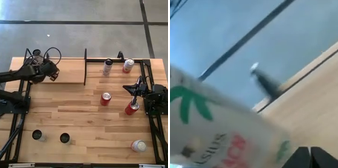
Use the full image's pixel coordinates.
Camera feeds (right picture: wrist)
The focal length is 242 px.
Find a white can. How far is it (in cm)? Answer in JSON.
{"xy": [182, 126], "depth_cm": 12.6}
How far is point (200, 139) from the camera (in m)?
0.138
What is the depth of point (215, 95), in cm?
15.0
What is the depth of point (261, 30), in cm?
167.0
